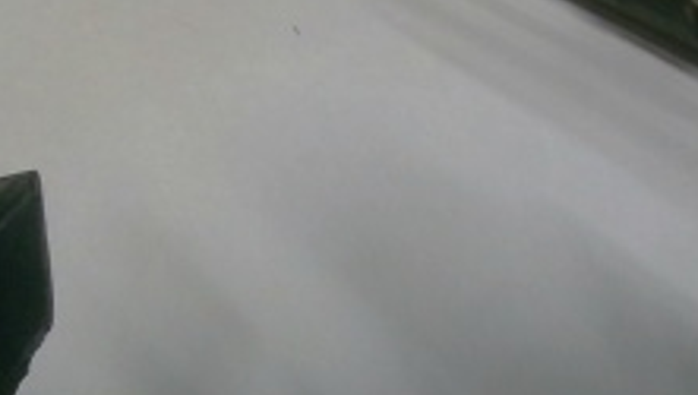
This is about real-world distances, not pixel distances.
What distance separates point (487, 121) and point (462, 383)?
0.070 metres

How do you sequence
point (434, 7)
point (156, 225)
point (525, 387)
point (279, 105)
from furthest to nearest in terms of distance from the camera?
point (434, 7) → point (279, 105) → point (156, 225) → point (525, 387)

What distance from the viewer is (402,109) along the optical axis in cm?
18.2

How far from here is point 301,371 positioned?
0.142 m

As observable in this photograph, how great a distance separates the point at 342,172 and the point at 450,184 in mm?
26

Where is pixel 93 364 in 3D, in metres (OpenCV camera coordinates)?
(-0.054, 0.035, 0.143)

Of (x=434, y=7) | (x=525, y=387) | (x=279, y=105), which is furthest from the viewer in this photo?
(x=434, y=7)

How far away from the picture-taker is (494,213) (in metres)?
0.164

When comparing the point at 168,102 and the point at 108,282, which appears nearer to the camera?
the point at 108,282

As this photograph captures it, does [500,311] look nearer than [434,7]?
Yes

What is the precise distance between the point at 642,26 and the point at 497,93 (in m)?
0.048

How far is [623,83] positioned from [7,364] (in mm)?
165

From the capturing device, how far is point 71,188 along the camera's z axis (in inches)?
6.59

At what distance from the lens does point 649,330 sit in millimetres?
148

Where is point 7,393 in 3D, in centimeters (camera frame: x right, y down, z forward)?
(-3.8, 2.2, 7.5)

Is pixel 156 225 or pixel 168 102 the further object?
pixel 168 102

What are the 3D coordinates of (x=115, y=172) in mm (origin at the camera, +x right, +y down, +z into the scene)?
(-59, -6, 170)

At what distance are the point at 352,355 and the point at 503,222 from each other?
48 millimetres

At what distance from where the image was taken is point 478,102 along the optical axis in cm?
18.3

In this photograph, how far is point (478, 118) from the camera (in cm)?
18.0

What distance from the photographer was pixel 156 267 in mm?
155

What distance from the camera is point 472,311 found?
150 millimetres
